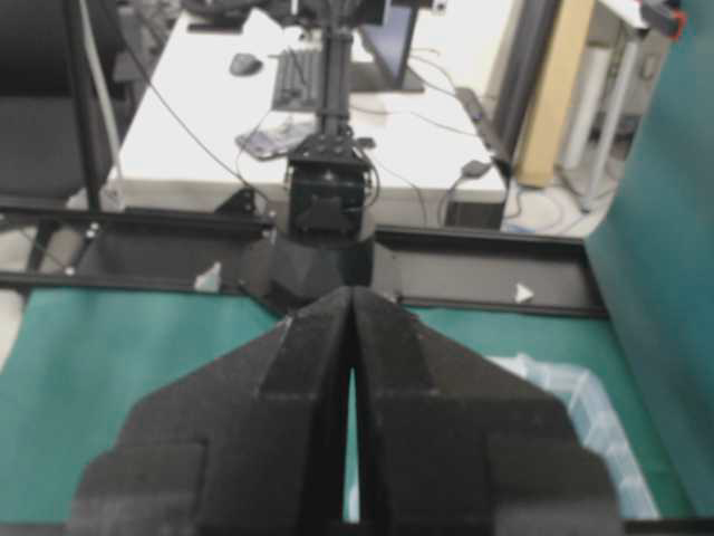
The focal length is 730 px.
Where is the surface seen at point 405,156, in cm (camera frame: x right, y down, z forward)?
(9.0, -20.8, 123.9)

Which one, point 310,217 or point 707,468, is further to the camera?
point 310,217

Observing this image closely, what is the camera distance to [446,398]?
0.094m

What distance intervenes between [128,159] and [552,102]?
5.369 ft

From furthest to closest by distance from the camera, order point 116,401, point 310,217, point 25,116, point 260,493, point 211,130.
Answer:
point 25,116, point 211,130, point 310,217, point 116,401, point 260,493

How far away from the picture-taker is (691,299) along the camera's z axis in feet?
2.157

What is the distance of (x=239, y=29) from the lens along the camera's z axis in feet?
5.622

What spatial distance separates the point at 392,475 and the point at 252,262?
31.44 inches

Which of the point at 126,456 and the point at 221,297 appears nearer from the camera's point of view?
the point at 126,456

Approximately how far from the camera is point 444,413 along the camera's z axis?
0.295 feet

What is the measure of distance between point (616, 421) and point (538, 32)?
181.8 centimetres

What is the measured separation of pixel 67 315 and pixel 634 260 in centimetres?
61.7

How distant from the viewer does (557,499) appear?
78 millimetres

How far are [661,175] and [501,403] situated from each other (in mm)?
723

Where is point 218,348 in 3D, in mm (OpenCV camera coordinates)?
(-141, 74, 759)

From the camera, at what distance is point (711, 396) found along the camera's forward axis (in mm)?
614

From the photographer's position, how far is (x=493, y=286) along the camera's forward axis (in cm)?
89.5

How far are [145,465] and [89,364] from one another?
69.0 centimetres

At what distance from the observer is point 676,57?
72.9 centimetres

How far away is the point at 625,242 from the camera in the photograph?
817 mm

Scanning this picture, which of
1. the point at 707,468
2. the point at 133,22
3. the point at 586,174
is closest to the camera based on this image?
the point at 707,468

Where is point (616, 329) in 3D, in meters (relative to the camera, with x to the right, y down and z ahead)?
(0.297, 0.058, 0.817)

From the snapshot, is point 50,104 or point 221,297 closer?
point 221,297
